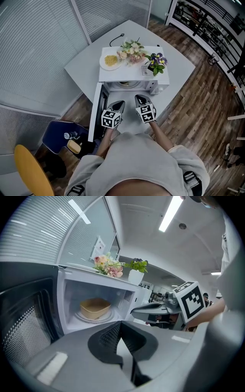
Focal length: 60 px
Query: What's the straight distance from the tan food container @ <95, 308> over to the surface at <71, 313>?
Result: 13.0 cm
Query: In this picture, how far from the camera is the tan food container @ <95, 308>?
Result: 31.3 cm
Query: Tell me the depth offset from the surface at <80, 323> to the surface at <84, 259>.
Result: 52.2 cm
Query: Measure how far the surface at <150, 255> and the surface at <84, 259> are from each other.
Result: 261.4 cm
Query: Which one is closer up, the surface at <150, 255> or the surface at <69, 310>?
Result: the surface at <69, 310>
Query: Say the depth of the surface at <132, 271>.
Result: 27.5 cm
Query: Is the surface at <170, 265> more remote from the camera than the surface at <71, 313>?
Result: yes
Query: Calculate the distance from the surface at <170, 265> to the surface at <69, 310>.
Result: 342.7 cm
